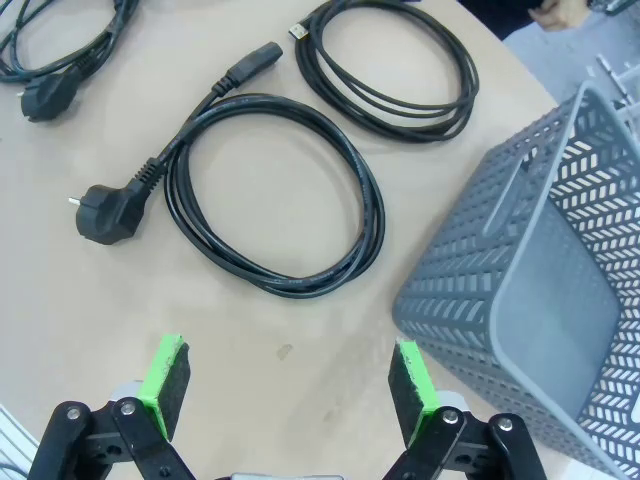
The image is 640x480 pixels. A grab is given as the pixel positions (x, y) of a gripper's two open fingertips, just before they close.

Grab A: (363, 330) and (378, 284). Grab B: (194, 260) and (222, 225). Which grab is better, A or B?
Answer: B

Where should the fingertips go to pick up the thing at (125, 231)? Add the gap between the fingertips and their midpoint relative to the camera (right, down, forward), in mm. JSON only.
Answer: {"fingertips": [[132, 167], [216, 192]], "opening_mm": 64, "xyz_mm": [-101, -48, 234]}

